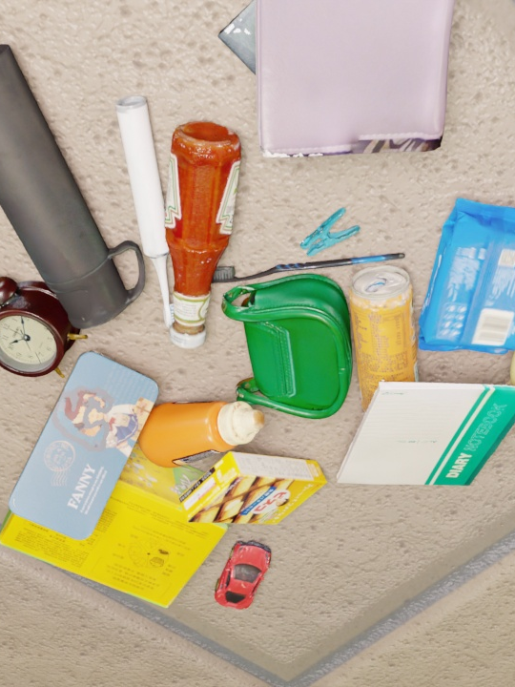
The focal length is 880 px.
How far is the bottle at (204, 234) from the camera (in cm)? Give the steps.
Edge pixels: (208, 121), (188, 347)
Actual size across the view ≈ 20.0 cm
Apparent size = √((208 − 188)² + (347 − 121)²) = 227 px
Depth = focal length × actual size / apparent size = 880 × 20.0 / 227 = 77.5 cm
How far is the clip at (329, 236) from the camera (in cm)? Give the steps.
Edge pixels: (300, 246), (345, 210)
Actual size across the view ≈ 5.2 cm
Apparent size = √((345 − 300)² + (246 − 210)²) = 58 px
Depth = focal length × actual size / apparent size = 880 × 5.2 / 58 = 78.9 cm
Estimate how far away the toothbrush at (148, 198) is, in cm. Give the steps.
Edge pixels: (129, 96), (171, 326)
Actual size across the view ≈ 20.9 cm
Apparent size = √((171 − 129)² + (326 − 96)²) = 234 px
Depth = focal length × actual size / apparent size = 880 × 20.9 / 234 = 78.6 cm
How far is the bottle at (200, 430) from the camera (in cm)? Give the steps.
Edge pixels: (139, 434), (260, 430)
Actual size across the view ≈ 11.9 cm
Apparent size = √((260 − 139)² + (434 − 430)²) = 121 px
Depth = focal length × actual size / apparent size = 880 × 11.9 / 121 = 86.5 cm
